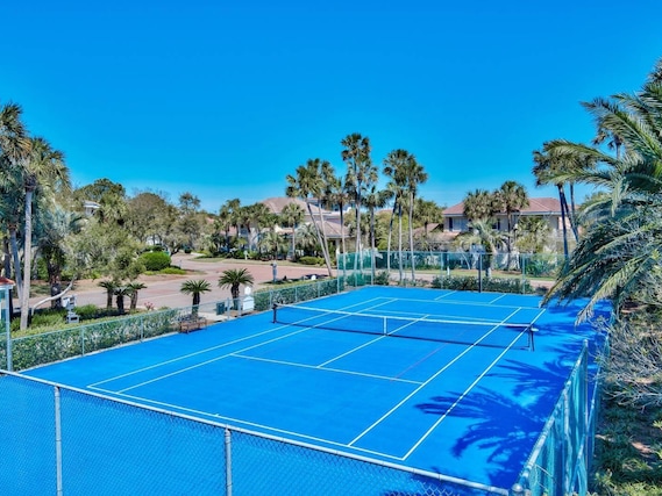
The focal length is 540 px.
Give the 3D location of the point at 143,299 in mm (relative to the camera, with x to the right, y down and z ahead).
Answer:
(-13039, 3564, 36944)

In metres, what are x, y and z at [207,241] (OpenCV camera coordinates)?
(-18.40, -1.04, 79.43)

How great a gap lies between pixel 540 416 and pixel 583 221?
21.3 ft

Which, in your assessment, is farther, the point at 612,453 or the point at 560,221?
the point at 560,221

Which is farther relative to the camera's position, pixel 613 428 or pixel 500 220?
pixel 500 220

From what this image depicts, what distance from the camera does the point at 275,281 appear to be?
1729 inches

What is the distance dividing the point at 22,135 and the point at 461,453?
748 inches

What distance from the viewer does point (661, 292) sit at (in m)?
8.59

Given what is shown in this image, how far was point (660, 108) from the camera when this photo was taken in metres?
10.8

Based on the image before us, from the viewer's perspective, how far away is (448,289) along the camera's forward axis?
38042mm

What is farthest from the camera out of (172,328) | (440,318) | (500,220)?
(500,220)

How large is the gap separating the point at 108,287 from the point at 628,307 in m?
26.7

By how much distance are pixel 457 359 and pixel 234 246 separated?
63.5m

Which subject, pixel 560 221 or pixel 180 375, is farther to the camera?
pixel 560 221

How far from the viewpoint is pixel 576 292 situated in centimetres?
1216

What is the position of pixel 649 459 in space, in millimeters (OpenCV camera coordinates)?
(5719, 3802, 9798)

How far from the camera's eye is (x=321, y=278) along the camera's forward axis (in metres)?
46.8

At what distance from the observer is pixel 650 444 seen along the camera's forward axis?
1055cm

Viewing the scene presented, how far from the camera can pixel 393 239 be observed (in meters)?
66.8

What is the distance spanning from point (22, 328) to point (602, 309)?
27316 mm

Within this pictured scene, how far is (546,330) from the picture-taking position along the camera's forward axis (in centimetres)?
2376

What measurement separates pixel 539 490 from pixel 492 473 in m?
5.18

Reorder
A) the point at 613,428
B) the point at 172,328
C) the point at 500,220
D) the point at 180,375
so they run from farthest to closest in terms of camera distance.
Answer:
1. the point at 500,220
2. the point at 172,328
3. the point at 180,375
4. the point at 613,428
